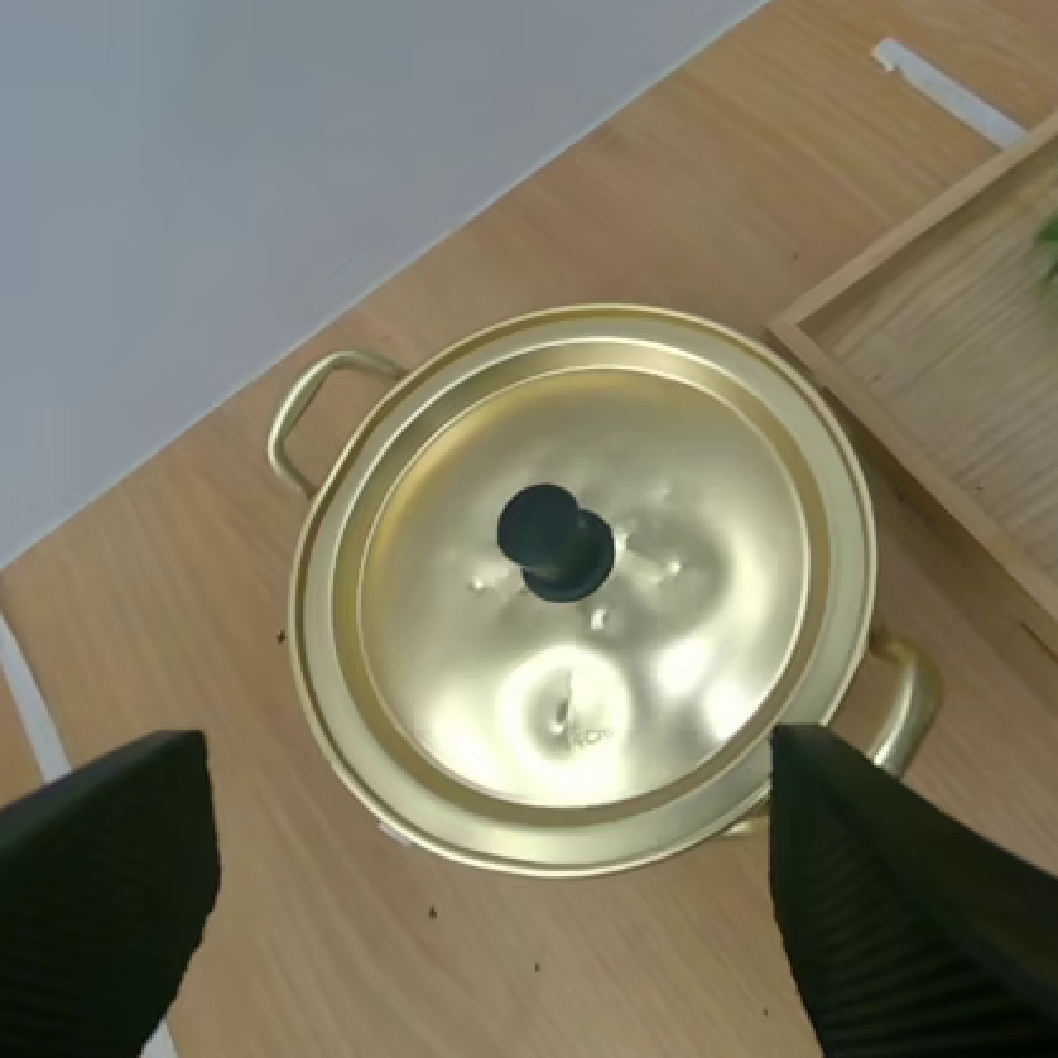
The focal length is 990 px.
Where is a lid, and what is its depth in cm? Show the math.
Location: (630, 652)
Endpoints: (291, 590), (874, 590)
Apparent size = 874 - 291 = 583 px
True size ≈ 16.8 cm
Depth = focal length × true size / apparent size = 990 × 16.8 / 583 = 28.5 cm
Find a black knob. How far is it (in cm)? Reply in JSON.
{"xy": [554, 541], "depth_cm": 25.1}
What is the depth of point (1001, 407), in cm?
32.9
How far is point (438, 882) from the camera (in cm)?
32.7
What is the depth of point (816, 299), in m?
0.35
